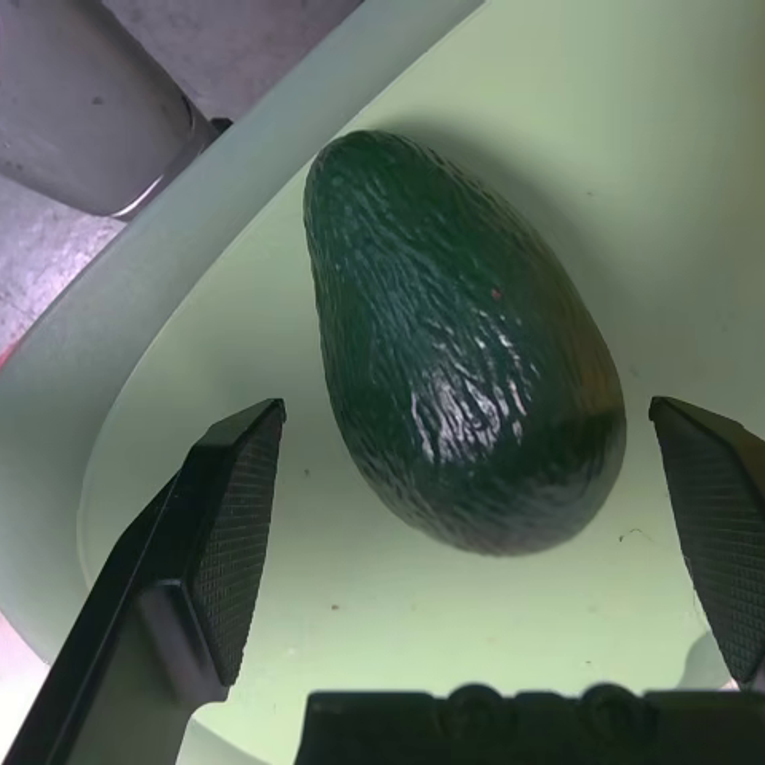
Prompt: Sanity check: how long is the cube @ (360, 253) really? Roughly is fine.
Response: not in frame

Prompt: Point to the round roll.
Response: no round roll in this image

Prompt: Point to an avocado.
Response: (459, 407)

